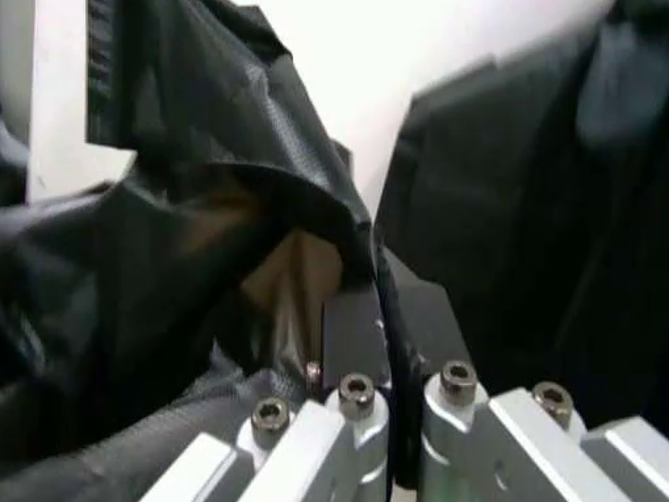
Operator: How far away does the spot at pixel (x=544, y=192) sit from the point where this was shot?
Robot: About 330 mm.
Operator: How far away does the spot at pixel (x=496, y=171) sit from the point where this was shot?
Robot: About 337 mm.
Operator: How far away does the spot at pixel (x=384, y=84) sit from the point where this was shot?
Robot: About 428 mm.
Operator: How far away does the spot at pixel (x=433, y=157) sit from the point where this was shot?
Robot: About 350 mm.
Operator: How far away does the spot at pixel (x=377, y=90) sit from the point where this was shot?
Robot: About 431 mm.
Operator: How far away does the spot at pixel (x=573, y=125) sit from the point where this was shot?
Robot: About 321 mm.
